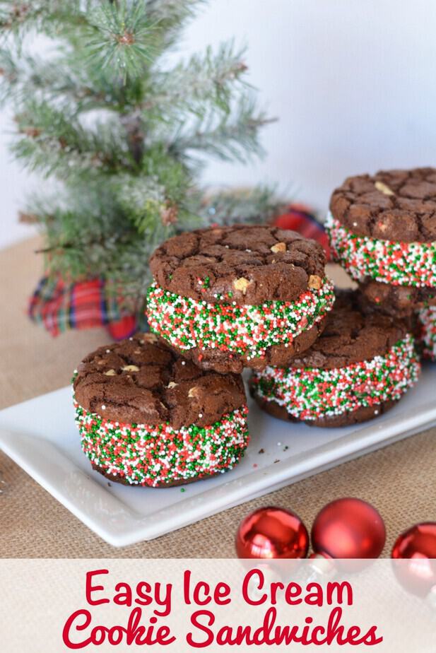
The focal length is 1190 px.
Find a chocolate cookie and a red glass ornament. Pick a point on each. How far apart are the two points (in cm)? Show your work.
Chocolate cookie: at (239, 296), depth: about 46.6 cm
Red glass ornament: at (272, 535), depth: about 42.5 cm
Gap in the image plane: about 8.7 cm
Depth gap = 46.6 - 42.5 = 4.1 cm
Total distance = sqrt(gap in the image plane^2 + depth gap^2) = sqrt(8.7^2 + 4.1^2) = 9.6 cm
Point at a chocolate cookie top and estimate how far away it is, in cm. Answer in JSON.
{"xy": [239, 264], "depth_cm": 47.9}
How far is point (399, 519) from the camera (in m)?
0.476
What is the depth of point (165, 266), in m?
0.487
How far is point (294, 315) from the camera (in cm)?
47.4
